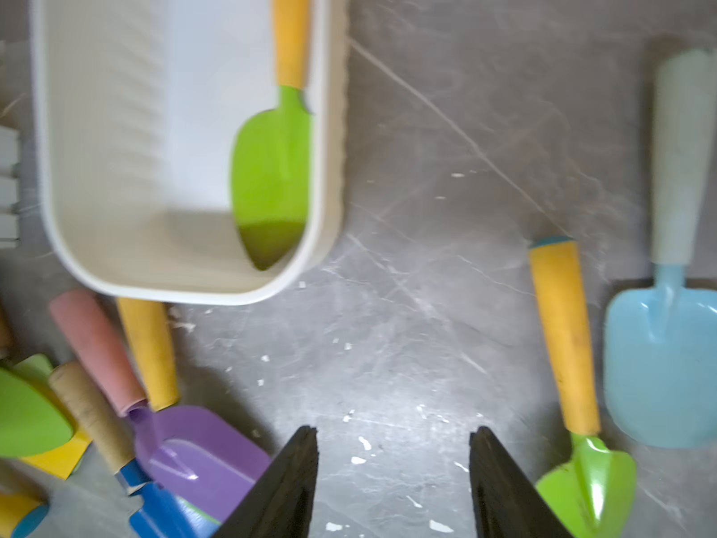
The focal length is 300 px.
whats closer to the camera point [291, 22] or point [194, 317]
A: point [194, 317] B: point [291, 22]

B

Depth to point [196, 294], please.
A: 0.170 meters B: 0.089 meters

A

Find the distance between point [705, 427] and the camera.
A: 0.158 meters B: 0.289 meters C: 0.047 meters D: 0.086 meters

A

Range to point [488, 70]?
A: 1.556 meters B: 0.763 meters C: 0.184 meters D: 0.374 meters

C

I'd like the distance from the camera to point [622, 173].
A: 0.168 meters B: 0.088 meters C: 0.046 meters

A

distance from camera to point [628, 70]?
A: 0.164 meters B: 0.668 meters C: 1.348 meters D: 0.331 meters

A

